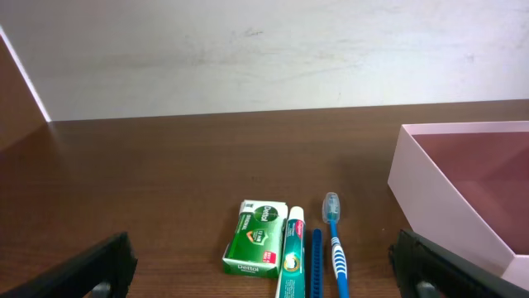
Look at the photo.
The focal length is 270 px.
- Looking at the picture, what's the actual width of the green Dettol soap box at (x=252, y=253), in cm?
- roughly 5.1 centimeters
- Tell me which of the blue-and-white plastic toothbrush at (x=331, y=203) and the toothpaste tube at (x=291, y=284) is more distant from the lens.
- the blue-and-white plastic toothbrush
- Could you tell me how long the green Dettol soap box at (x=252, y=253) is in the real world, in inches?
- roughly 3.3 inches
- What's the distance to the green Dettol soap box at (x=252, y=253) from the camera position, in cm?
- roughly 26.4 centimeters
